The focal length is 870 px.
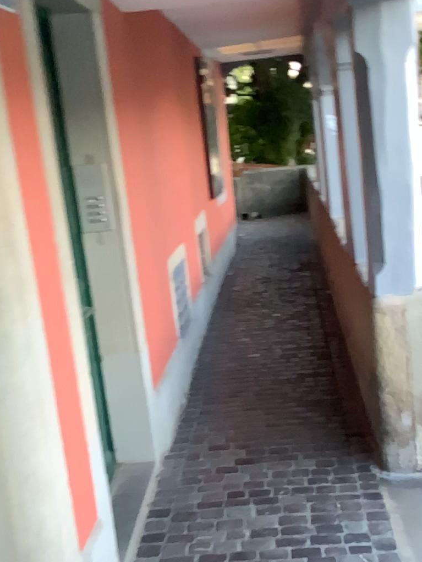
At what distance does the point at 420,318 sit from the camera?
140 inches

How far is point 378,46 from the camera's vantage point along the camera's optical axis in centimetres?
335

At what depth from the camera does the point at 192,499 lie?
3.53m

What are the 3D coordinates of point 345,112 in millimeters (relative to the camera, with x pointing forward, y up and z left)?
(3480, 657, -527)

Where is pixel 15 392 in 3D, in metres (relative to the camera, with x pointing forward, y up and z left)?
(2.18, -0.28, 0.49)

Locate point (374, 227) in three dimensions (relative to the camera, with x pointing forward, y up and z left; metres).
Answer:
(3.51, 0.21, -0.65)

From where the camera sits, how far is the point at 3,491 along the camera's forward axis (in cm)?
218

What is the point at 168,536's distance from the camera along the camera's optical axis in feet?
10.5

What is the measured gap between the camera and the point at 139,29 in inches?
166

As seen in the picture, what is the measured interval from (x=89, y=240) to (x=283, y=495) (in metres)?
1.30

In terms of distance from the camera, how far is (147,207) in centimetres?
425

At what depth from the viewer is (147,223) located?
13.9 feet

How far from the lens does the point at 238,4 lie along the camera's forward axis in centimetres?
411
